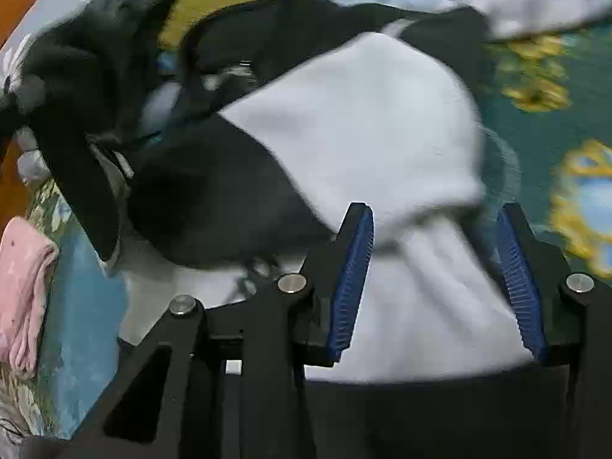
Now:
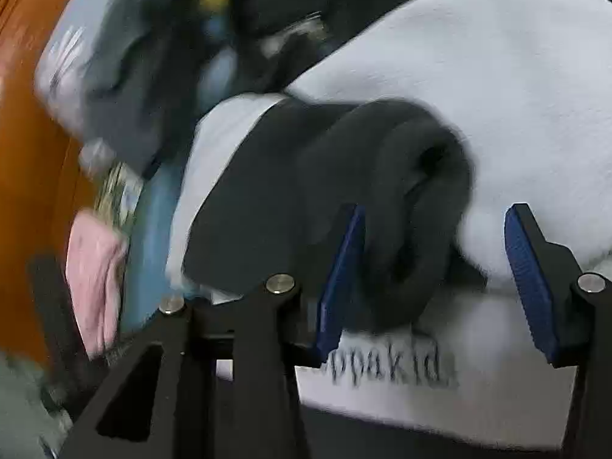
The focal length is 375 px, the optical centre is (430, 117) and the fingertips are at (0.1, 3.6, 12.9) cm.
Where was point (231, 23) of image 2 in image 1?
[182, 59]
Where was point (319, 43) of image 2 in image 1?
[245, 84]
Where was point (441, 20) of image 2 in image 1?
[330, 72]
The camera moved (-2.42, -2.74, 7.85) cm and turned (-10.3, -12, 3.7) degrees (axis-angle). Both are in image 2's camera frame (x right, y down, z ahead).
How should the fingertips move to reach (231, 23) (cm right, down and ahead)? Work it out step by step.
In image 1: (182, 59)
Lens distortion: too large to triangulate
Depth by eye ≈ 25.6 cm
Right of the camera ≈ -15.6 cm
Down from the camera ≈ -7.4 cm
Offset = (right, down, depth) - fingertips = (-15.6, -7.4, 25.6) - (0.1, 3.6, 12.9) = (-15.7, -11.0, 12.7) cm
Between the fingers? no
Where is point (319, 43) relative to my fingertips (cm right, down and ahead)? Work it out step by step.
In image 1: (245, 84)
Lens distortion: too large to triangulate
Depth by eye ≈ 24.9 cm
Right of the camera ≈ -7.8 cm
Down from the camera ≈ -5.2 cm
Offset = (right, down, depth) - fingertips = (-7.8, -5.2, 24.9) - (0.1, 3.6, 12.9) = (-7.9, -8.8, 12.0) cm
Between the fingers? no
